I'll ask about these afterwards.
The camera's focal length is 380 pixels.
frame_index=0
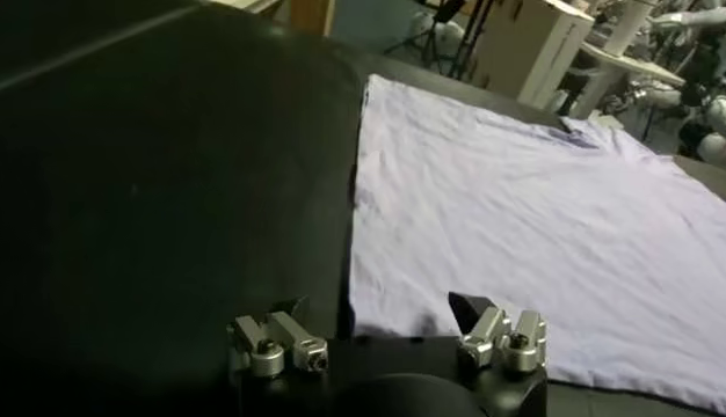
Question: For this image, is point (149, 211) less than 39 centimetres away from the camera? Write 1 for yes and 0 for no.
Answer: 1

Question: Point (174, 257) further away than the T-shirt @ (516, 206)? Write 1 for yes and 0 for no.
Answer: 0

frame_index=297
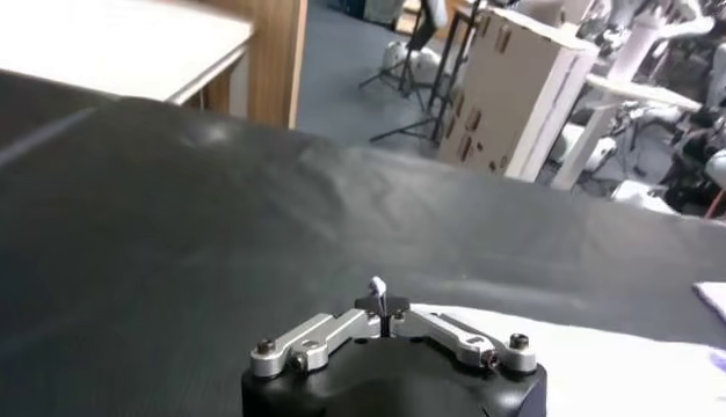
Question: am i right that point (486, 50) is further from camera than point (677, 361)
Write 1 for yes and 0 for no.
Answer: 1

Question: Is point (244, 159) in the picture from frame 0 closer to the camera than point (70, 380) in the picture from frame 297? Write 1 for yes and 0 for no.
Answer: 0

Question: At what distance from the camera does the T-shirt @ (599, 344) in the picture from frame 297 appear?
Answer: around 26.8 centimetres

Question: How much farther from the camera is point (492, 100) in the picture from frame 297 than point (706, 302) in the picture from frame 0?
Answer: 105.2 centimetres

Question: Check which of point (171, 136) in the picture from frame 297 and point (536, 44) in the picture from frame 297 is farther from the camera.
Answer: point (536, 44) in the picture from frame 297

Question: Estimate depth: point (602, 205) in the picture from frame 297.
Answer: around 45.1 centimetres

